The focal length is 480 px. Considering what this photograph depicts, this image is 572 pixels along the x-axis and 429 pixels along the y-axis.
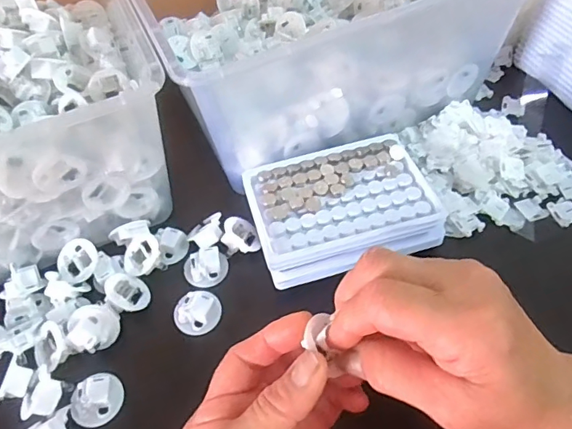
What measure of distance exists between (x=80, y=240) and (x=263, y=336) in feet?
0.60

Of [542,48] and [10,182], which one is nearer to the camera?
[10,182]

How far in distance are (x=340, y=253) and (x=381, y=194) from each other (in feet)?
0.19

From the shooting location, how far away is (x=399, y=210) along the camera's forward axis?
34.8 cm

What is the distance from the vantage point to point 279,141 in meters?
0.39

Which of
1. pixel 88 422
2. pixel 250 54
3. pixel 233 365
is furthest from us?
pixel 250 54

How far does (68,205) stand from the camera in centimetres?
34.6

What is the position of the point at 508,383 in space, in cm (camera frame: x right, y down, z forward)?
(9.0, 6.8, 19.7)

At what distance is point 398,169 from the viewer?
0.37 m

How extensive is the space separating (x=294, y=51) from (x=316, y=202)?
6.49 inches

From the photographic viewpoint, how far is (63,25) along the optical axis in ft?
1.34

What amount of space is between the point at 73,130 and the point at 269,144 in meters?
0.15

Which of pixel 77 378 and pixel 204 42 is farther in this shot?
pixel 204 42

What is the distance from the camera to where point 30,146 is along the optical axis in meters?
0.34

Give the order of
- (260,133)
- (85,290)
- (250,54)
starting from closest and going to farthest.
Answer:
(85,290) < (260,133) < (250,54)

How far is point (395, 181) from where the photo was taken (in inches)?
14.36

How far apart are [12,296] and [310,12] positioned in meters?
0.39

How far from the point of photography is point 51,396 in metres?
0.31

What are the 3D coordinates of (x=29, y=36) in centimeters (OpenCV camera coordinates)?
(-21.7, -15.0, 40.4)

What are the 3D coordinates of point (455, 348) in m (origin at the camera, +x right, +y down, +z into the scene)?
(0.071, 0.056, 0.204)

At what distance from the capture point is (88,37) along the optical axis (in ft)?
1.35

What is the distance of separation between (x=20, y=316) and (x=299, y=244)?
0.21 meters

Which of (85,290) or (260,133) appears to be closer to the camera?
(85,290)
